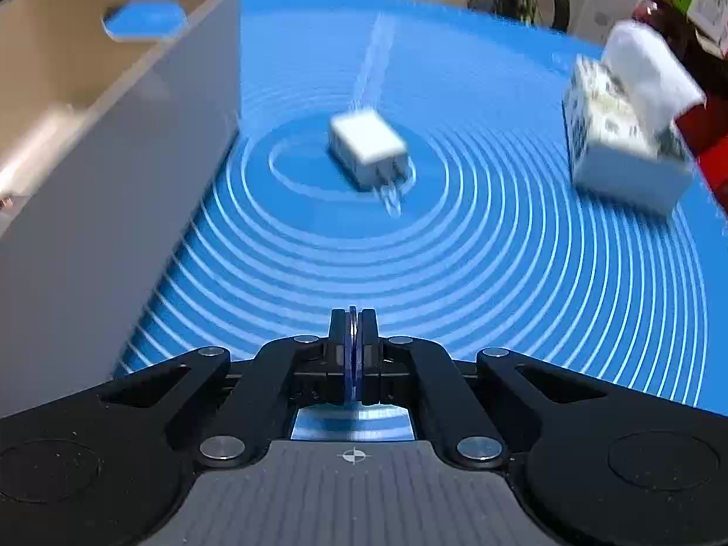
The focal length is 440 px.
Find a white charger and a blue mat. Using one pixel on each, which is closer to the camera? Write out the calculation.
White charger: at (368, 147), depth ≈ 27.0 cm
Blue mat: at (473, 267), depth ≈ 24.3 cm
Comparison: 24.3 < 27.0
Answer: blue mat
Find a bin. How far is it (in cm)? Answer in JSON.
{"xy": [82, 185], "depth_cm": 12.7}
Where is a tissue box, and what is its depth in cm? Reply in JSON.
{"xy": [625, 138], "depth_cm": 25.7}
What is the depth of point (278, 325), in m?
0.212
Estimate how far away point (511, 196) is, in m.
0.284
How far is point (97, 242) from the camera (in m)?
0.146
